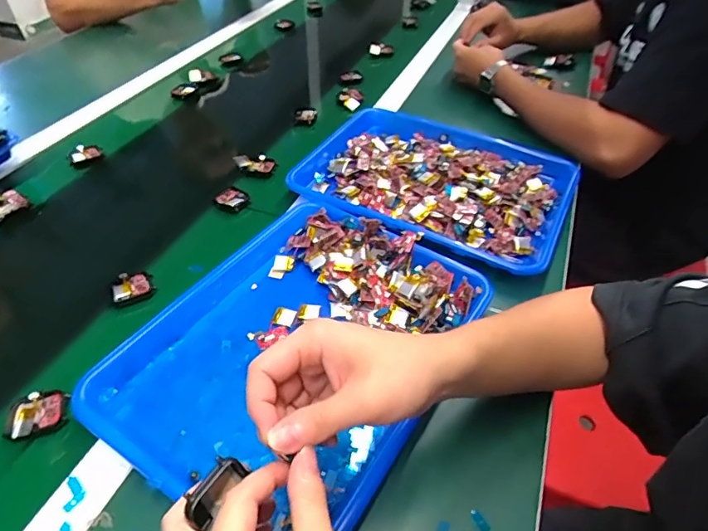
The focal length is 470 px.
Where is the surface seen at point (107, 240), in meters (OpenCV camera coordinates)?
(-0.696, -0.072, 1.338)

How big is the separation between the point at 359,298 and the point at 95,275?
113.2cm

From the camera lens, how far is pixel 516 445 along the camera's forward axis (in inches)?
15.59

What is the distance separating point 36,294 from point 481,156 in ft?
3.868

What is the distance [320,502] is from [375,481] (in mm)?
118

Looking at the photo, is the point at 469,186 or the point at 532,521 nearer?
the point at 532,521

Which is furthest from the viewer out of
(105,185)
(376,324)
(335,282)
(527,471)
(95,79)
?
(105,185)

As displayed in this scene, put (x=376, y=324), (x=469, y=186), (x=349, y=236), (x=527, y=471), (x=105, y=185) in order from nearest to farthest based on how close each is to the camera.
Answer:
1. (x=527, y=471)
2. (x=376, y=324)
3. (x=349, y=236)
4. (x=469, y=186)
5. (x=105, y=185)

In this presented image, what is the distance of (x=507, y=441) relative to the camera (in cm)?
40.1

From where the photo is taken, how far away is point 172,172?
1.345 metres

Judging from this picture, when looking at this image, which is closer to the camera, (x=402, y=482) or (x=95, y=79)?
(x=402, y=482)

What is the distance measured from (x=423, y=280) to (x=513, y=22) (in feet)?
2.087

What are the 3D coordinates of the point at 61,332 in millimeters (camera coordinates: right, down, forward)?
(-780, 178, 1266)

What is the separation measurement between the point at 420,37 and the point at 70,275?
1.085m

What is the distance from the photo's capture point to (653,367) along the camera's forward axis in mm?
347

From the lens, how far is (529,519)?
1.150 feet

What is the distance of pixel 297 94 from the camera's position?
4.453 ft

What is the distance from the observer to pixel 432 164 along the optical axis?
0.617 metres

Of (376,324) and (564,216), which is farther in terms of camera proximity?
(564,216)

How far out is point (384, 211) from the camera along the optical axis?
1.893ft

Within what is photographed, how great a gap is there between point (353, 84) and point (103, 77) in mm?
696

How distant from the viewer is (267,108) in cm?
137.8

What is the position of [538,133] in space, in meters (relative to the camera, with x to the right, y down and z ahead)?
(0.279, -0.200, 0.717)
